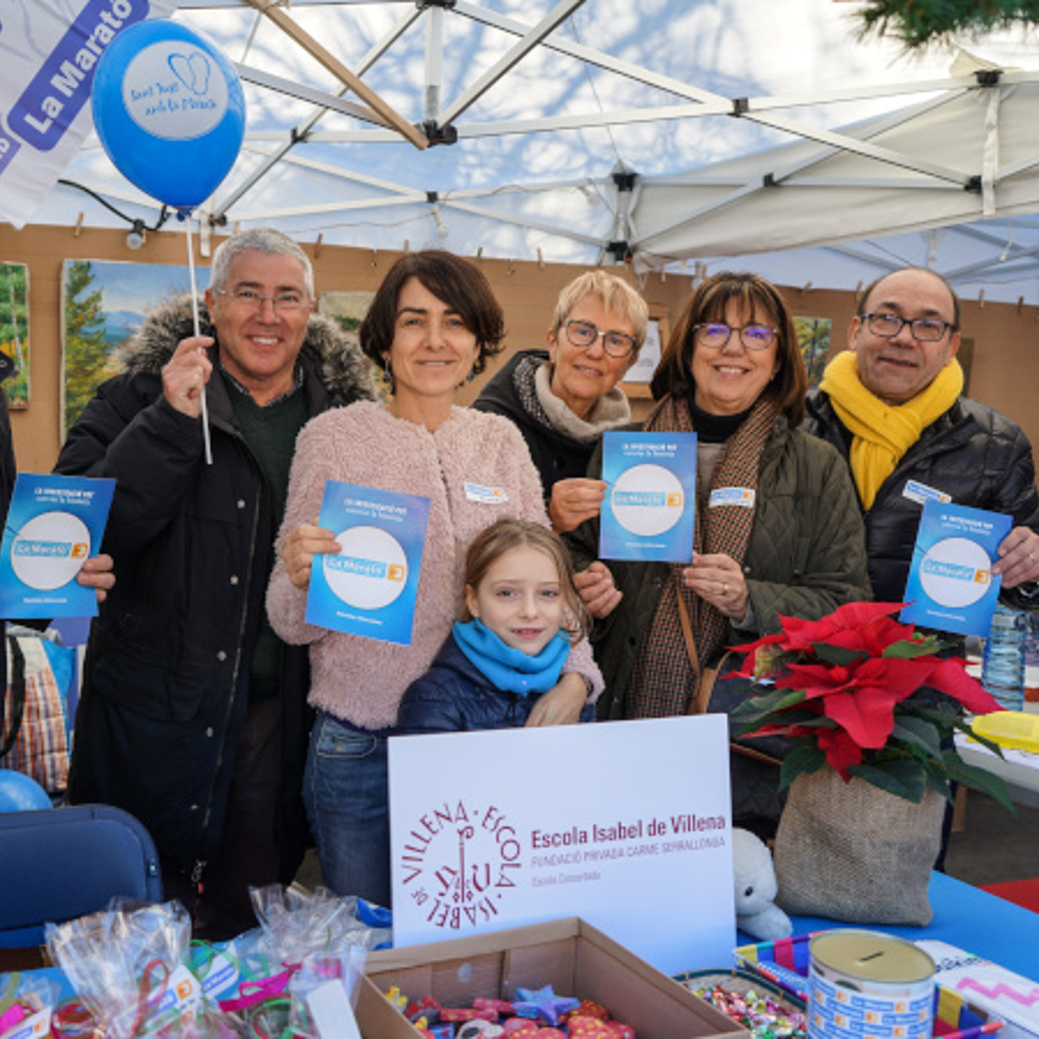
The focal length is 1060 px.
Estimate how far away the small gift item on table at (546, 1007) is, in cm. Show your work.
Opposite edges: (516, 991), (578, 1008)
Real size: about 8.1 cm
Apparent size = sqrt((578 - 516)^2 + (1008 - 991)^2) = 64 px
Distance from the camera = focal length * real size / apparent size = 1060 * 8.1 / 64 = 134.2 cm
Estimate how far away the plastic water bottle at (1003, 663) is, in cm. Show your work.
Opposite edges: (1004, 605), (1002, 706)
Real size: about 34.6 cm
Apparent size = sqrt((1004 - 1002)^2 + (706 - 605)^2) = 101 px
Distance from the camera = focal length * real size / apparent size = 1060 * 34.6 / 101 = 363.1 cm
